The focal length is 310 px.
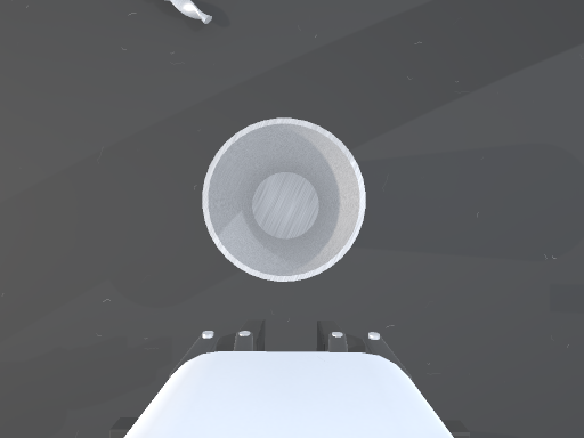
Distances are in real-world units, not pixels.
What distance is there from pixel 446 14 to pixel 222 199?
0.808ft

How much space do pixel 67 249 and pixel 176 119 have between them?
0.142 m

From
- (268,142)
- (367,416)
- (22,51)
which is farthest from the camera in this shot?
(22,51)

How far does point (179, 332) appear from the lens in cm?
26.4

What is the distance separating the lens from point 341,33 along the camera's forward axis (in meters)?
0.263

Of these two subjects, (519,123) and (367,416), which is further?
(519,123)

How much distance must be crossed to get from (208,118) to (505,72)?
0.254 metres

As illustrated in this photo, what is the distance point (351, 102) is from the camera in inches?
10.39

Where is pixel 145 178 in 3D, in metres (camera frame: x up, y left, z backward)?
(0.034, 0.123, -0.263)

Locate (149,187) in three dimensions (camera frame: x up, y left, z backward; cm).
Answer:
(2.6, 11.9, -26.3)

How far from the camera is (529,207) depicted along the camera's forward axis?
267 millimetres

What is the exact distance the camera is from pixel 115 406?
265 mm

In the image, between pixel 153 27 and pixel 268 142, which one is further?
pixel 153 27

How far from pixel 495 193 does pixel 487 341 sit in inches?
4.98

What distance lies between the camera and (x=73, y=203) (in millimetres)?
262

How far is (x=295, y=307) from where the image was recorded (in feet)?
0.871

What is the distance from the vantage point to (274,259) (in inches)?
7.78
